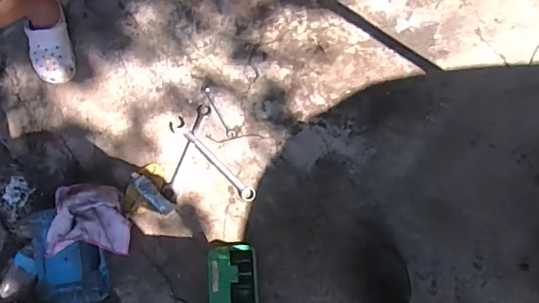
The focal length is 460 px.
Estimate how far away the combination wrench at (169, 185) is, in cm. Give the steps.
Opposite edges: (204, 103), (167, 199)
True size across the line of sight ≈ 26.8 cm
Size in the image = √((204 - 167)² + (199 - 103)²) = 103 px
Depth = focal length · true size / size in the image = 460 · 26.8 / 103 = 119.7 cm
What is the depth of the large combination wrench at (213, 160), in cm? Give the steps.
Opposite edges: (170, 121), (251, 201)
True size across the line of sight ≈ 29.2 cm
Size in the image = √((251 - 170)² + (201 - 121)²) = 114 px
Depth = focal length · true size / size in the image = 460 · 29.2 / 114 = 117.8 cm
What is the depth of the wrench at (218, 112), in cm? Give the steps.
Opposite edges: (205, 86), (235, 137)
True size across the line of sight ≈ 15.5 cm
Size in the image = √((235 - 205)² + (137 - 86)²) = 59 px
Depth = focal length · true size / size in the image = 460 · 15.5 / 59 = 120.8 cm
